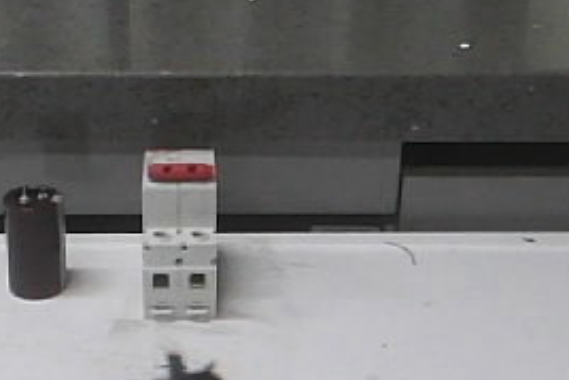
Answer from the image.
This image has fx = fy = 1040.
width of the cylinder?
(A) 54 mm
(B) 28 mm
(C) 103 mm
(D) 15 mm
B
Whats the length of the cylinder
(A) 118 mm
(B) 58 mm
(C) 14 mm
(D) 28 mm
B
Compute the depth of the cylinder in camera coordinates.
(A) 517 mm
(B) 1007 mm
A
